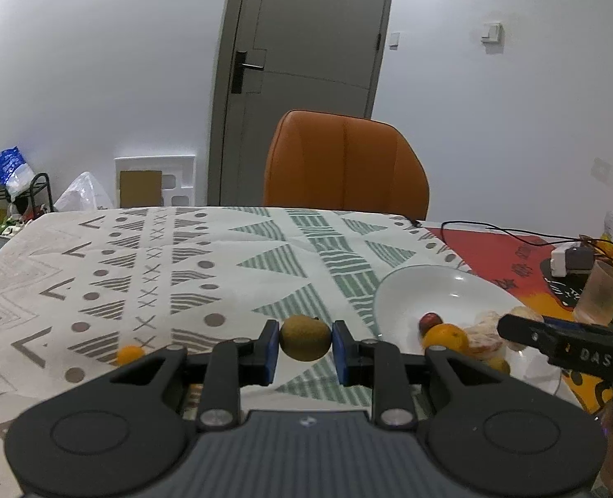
Q1. Work out how far the small red fruit at pixel (430,320) is from the camera's viewpoint.
A1. approximately 26.4cm

Q2. Is the orange chair at pixel (345,166) less than 40cm away from where the picture was taken? (Y/N)
A2. N

Q3. Tell me the distance from the viewpoint to the white plate at pixel (409,284).
A3. approximately 30.5cm

Q4. Which sits in front relative to the camera, the green-brown kiwi at pixel (304,338) or the white charger at pixel (567,261)?
A4. the green-brown kiwi

Q5. Please report the distance between the lens and the point at (356,369).
A5. approximately 9.6cm

Q6. please estimate depth for the point at (138,394)
A6. approximately 6.1cm

Q7. Work out how far the point at (70,121) is from the camera's viewpoint.
A7. approximately 117.2cm

Q8. distance camera the point at (140,105)
A8. approximately 128.1cm

